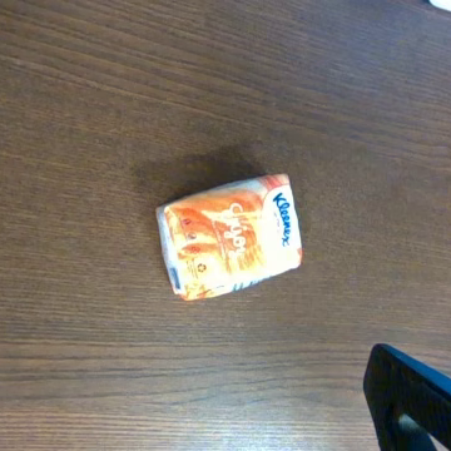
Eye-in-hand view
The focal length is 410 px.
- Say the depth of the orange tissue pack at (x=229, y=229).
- 21.4 cm
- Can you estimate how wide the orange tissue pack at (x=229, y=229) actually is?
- 7.7 cm
